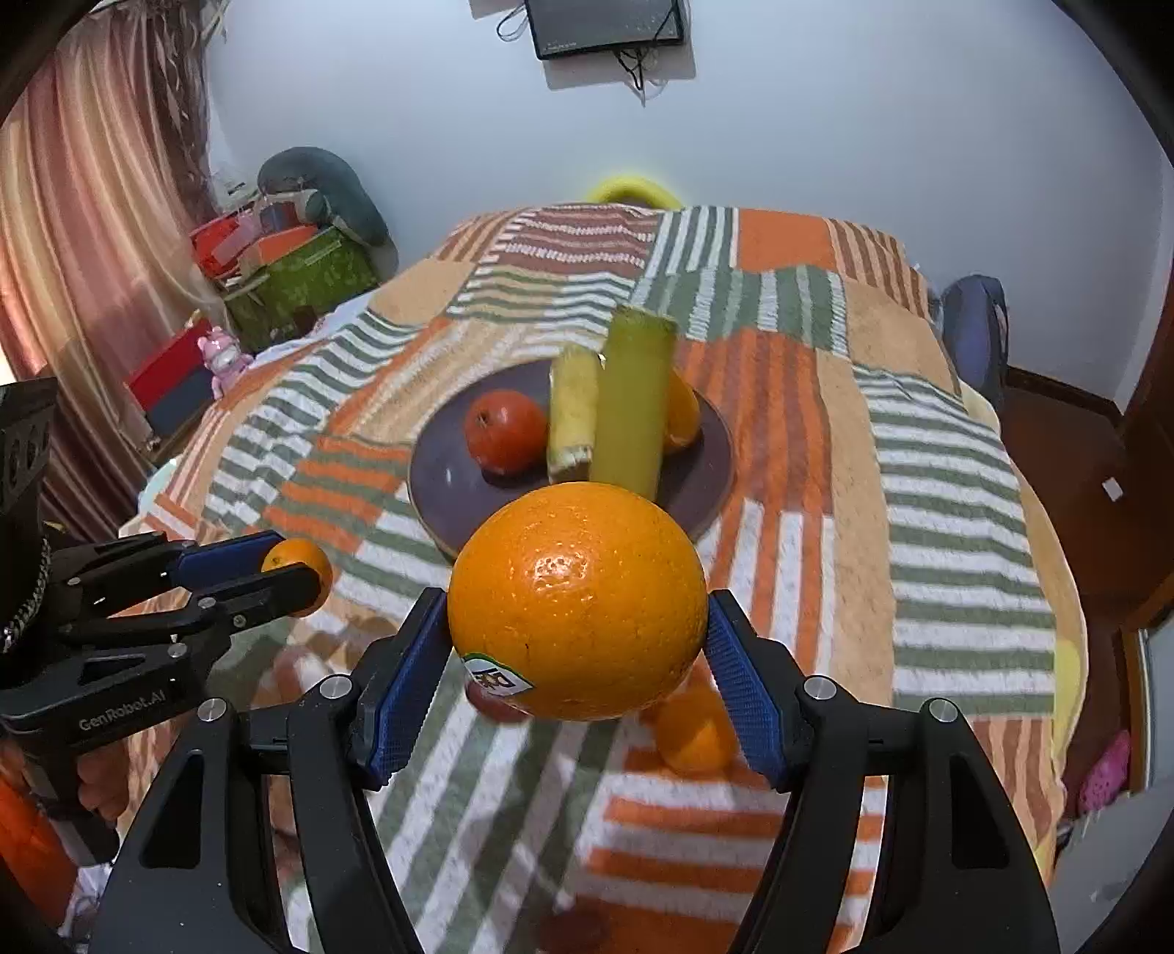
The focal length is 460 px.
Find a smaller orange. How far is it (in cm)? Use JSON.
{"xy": [682, 425], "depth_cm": 24.9}
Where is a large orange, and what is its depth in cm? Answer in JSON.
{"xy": [577, 594], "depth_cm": 9.3}
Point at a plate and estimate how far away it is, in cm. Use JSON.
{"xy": [454, 494], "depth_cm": 26.0}
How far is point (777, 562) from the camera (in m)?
0.21
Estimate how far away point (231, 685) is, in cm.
18.9
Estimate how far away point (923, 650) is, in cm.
16.2
